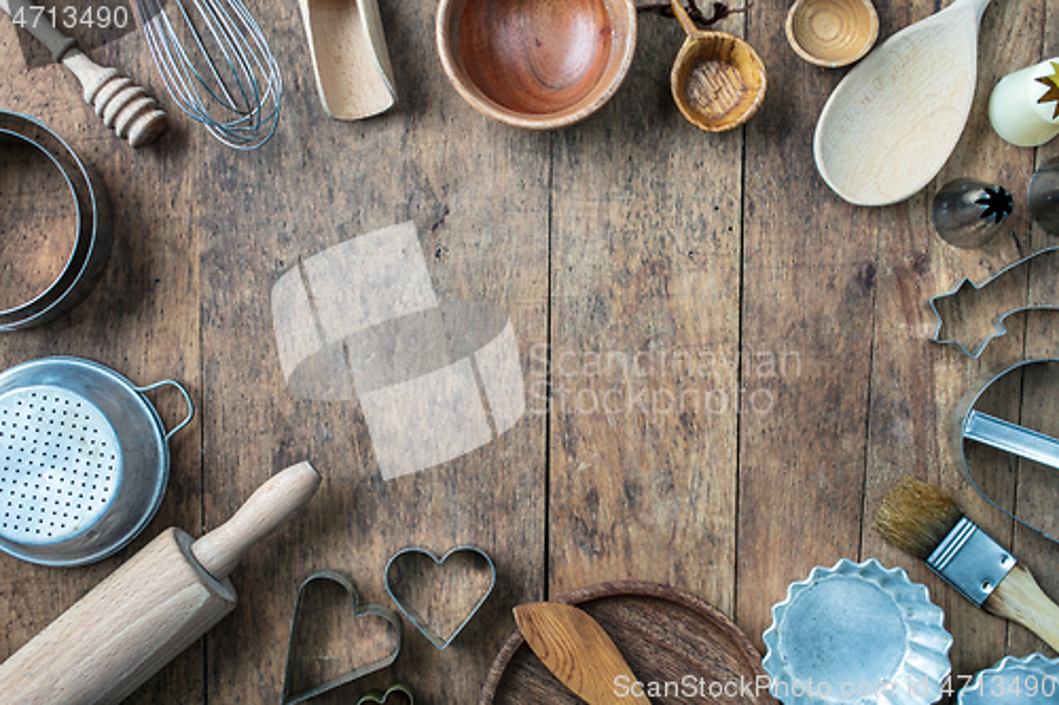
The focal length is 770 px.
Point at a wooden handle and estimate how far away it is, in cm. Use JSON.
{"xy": [257, 519], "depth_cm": 40.3}
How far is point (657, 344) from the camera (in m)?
0.438
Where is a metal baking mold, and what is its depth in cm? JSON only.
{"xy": [856, 640], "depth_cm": 42.8}
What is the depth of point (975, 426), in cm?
42.3
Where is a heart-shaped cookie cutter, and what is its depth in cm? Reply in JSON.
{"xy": [416, 615], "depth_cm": 42.7}
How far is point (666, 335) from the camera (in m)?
0.438
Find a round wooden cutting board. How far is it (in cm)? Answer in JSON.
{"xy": [649, 651], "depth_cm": 42.7}
